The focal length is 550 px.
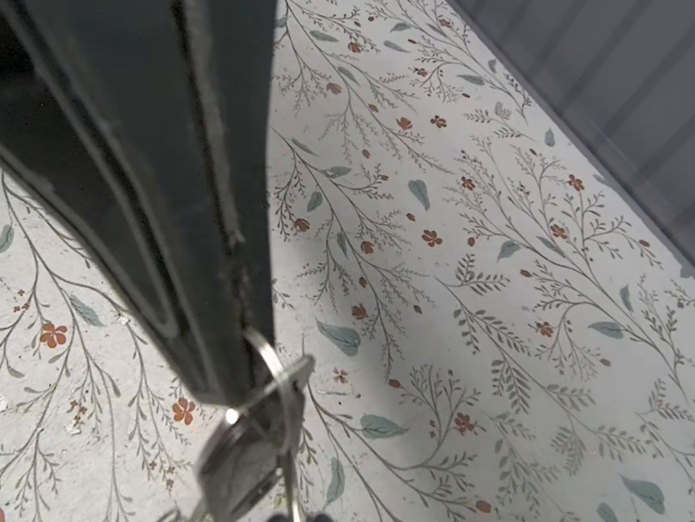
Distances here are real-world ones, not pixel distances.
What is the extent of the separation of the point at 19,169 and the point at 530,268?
440 millimetres

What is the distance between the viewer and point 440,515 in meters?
0.34

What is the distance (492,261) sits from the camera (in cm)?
46.5

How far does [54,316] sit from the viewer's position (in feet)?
1.05

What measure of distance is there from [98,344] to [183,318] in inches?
10.82

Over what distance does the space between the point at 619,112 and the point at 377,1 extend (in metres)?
0.29

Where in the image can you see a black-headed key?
[239,468]

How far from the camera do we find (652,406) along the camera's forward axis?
17.22 inches

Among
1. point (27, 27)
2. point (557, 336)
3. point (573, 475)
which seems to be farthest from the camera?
point (557, 336)

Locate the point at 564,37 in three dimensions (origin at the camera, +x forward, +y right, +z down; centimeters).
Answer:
(62.6, 23.9, -23.5)

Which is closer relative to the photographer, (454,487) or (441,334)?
(454,487)

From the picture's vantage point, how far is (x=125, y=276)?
8.4 centimetres

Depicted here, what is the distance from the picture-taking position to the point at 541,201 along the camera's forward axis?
528mm

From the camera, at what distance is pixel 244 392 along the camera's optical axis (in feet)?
0.27

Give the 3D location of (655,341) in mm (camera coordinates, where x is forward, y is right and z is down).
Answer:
(476, 249, 60)

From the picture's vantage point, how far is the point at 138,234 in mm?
72

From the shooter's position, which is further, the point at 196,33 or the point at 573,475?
the point at 573,475

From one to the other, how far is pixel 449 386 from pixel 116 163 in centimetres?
34.6
